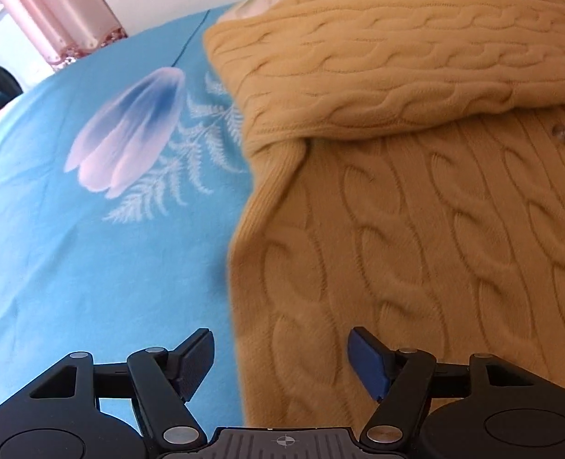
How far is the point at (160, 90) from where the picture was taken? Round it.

32 centimetres

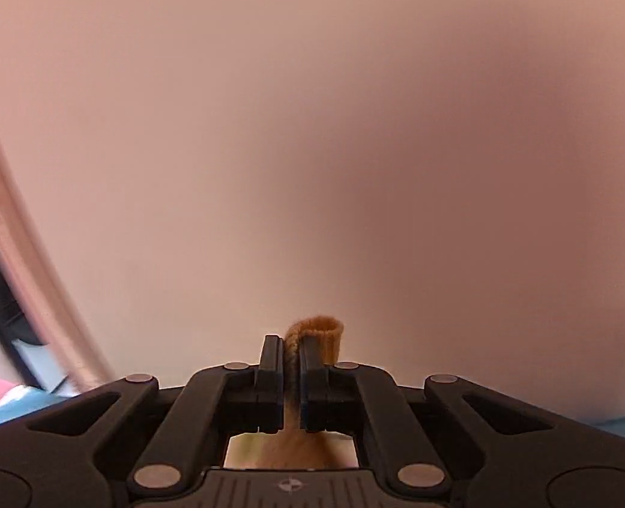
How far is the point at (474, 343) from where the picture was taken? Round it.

43 centimetres

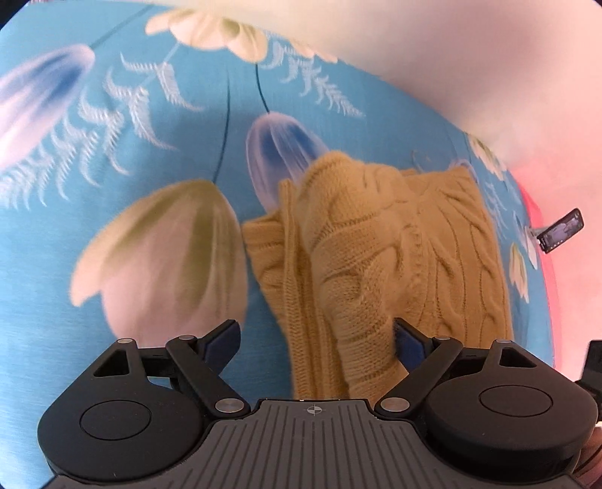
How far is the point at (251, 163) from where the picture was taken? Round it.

22 centimetres

